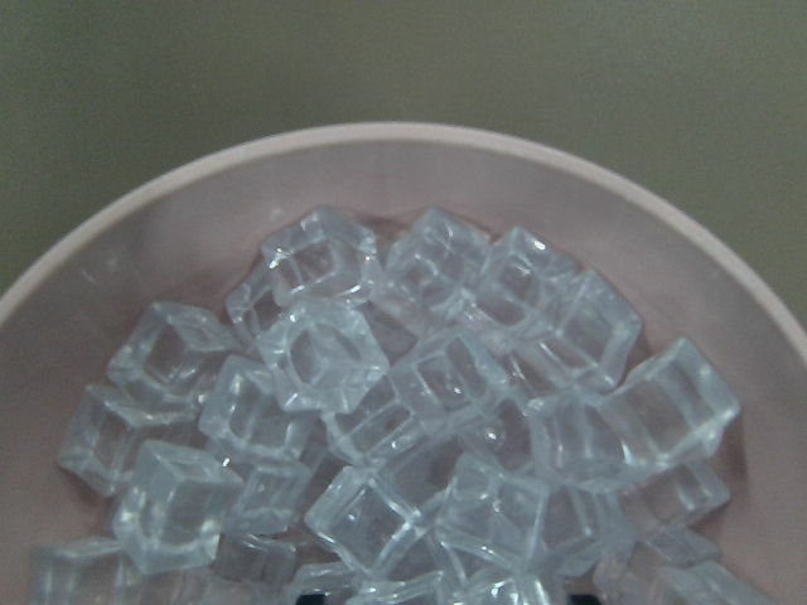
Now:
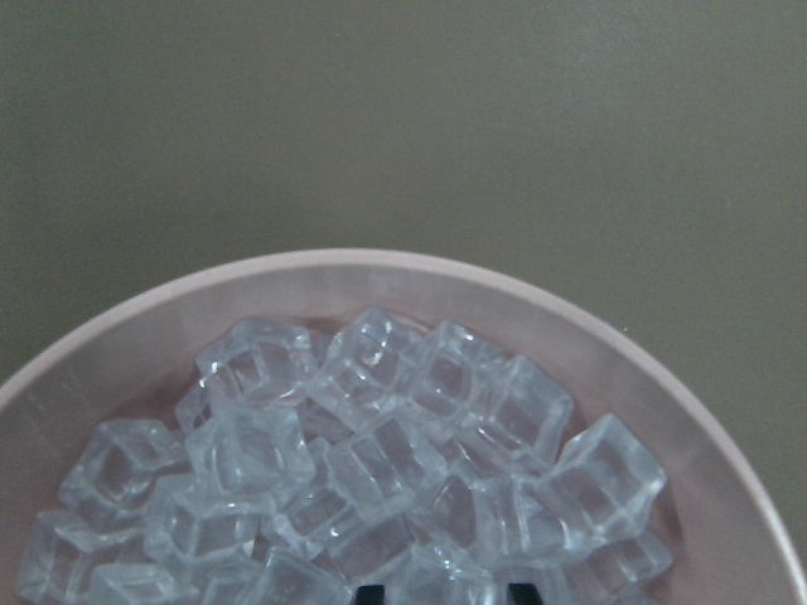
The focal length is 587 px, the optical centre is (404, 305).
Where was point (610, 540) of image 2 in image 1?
[672, 466]
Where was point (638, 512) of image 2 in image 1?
[706, 439]
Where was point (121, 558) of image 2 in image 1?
[167, 439]
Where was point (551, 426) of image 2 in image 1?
[617, 346]
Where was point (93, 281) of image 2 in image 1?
[144, 173]
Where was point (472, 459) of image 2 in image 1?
[527, 378]
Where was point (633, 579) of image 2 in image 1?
[691, 507]
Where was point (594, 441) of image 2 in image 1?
[664, 364]
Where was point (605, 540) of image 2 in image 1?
[667, 465]
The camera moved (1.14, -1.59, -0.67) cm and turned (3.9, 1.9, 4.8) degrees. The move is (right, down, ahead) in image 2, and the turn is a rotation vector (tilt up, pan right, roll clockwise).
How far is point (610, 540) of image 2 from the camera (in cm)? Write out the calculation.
Match in image 1: (672, 466)
Lens distortion: small
With the camera's turn undone = (672, 466) rotated by (-3.9, -1.9, -4.8) degrees = (668, 484)
Parallax in x = 668 - 610 = 58 px
Pixels from centre = 668 - 404 = 264 px
Depth = (focal length * move right - pixels from centre * move ahead) / parallax = (587 * 1.14 - 264 * (-0.67)) / 58 = (669.18 - (-176.88)) / 58 = 846.06 / 58 = 14.6 cm
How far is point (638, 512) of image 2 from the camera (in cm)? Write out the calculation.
Match in image 1: (706, 439)
Lens distortion: small
With the camera's turn undone = (706, 439) rotated by (-3.9, -1.9, -4.8) degrees = (698, 454)
Parallax in x = 698 - 638 = 60 px
Pixels from centre = 698 - 404 = 294 px
Depth = (focal length * move right - pixels from centre * move ahead) / parallax = (587 * 1.14 - 294 * (-0.67)) / 60 = (669.18 - (-196.98)) / 60 = 866.16 / 60 = 14.4 cm
